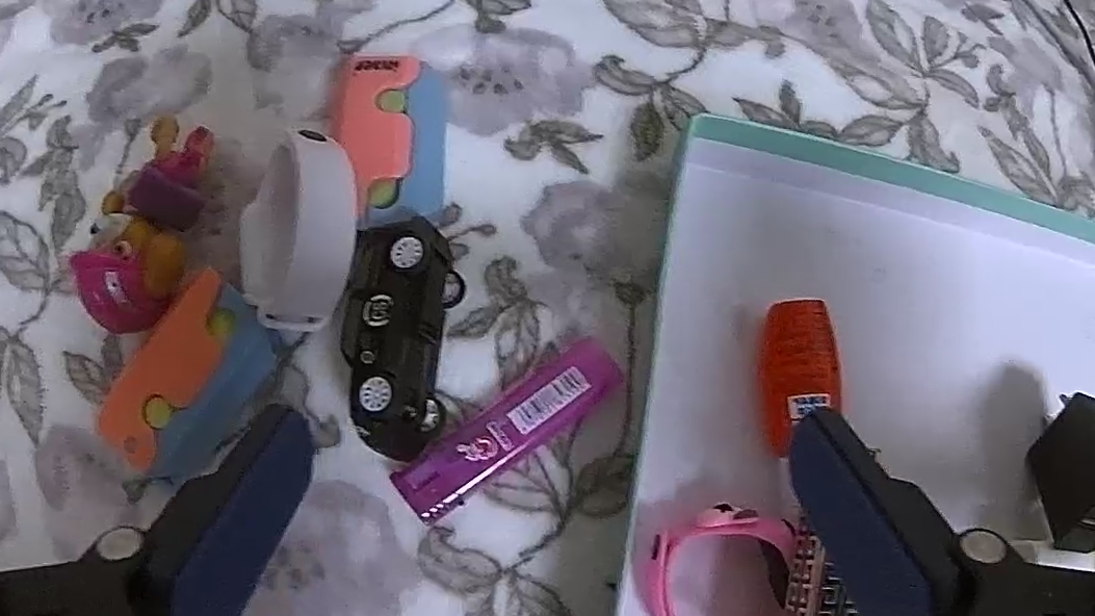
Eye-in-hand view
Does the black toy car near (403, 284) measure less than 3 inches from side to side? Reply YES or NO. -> YES.
